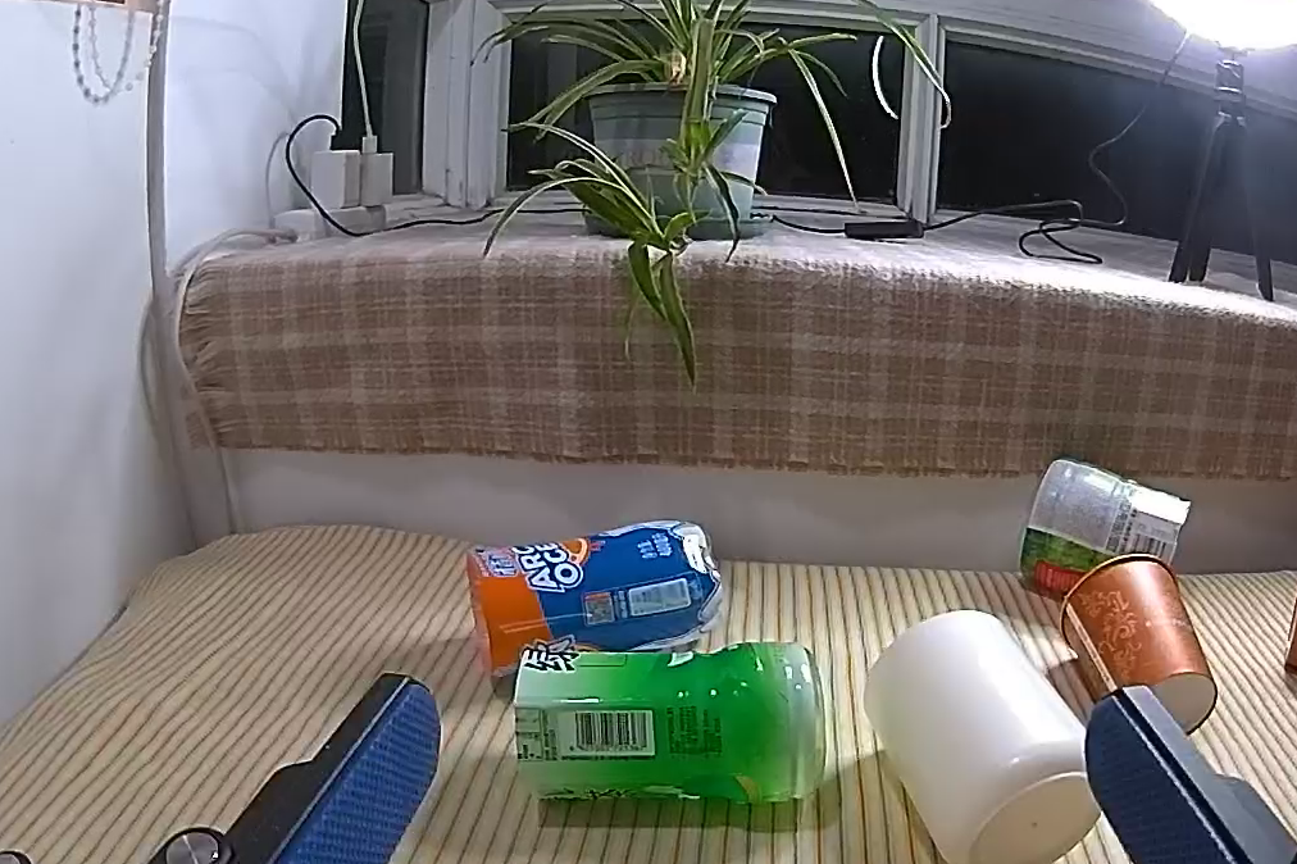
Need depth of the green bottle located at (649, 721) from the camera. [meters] 0.284
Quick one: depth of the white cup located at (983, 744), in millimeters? 261
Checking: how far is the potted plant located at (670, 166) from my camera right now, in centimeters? 42.6
